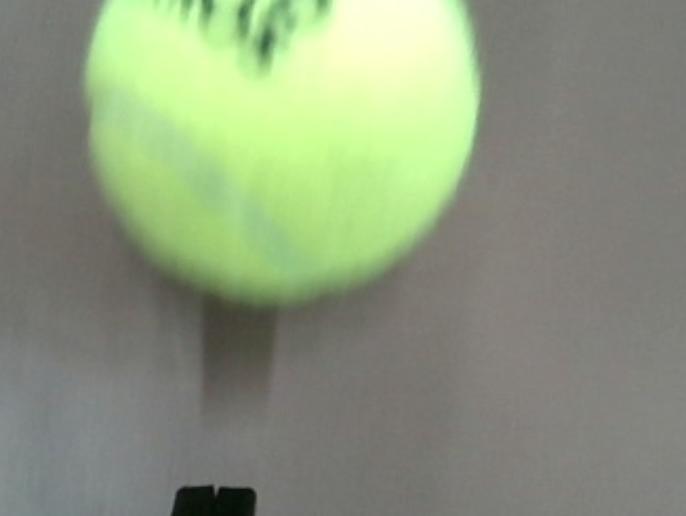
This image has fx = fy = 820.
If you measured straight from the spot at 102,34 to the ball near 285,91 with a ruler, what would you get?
3.2 cm
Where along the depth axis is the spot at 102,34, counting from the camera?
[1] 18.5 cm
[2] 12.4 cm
[2]
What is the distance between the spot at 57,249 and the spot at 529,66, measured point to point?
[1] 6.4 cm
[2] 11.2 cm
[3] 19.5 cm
[2]
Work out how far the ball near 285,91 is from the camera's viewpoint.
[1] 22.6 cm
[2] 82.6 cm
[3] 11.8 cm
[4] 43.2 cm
[3]
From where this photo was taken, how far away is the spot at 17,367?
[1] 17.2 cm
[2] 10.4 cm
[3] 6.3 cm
[1]
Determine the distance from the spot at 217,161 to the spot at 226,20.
2.1 cm
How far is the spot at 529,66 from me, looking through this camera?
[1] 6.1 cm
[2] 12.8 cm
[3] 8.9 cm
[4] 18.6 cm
[4]
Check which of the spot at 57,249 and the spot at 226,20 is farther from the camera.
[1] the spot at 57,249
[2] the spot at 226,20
[1]
